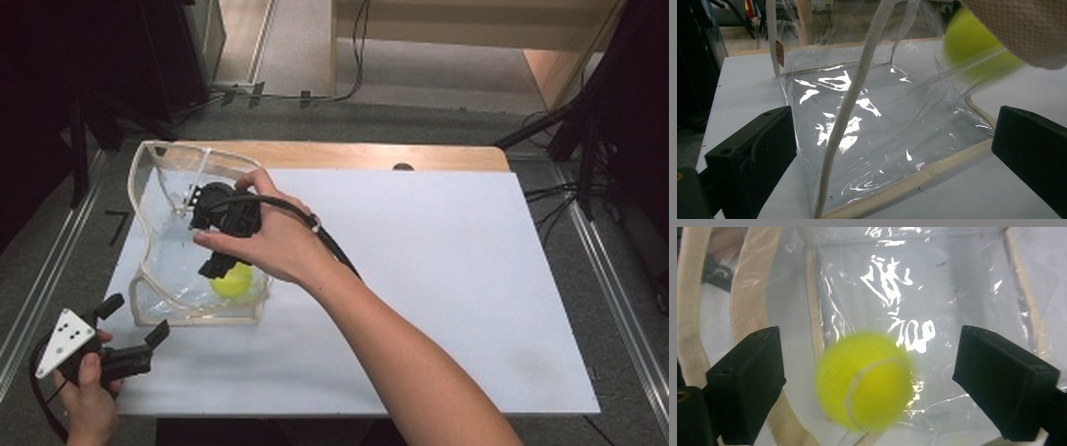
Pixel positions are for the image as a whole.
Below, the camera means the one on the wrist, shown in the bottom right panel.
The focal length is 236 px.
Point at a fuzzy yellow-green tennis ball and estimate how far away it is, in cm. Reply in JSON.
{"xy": [866, 381], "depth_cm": 25.2}
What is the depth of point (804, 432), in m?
0.155
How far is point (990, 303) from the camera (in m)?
0.269
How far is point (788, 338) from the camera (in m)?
0.266
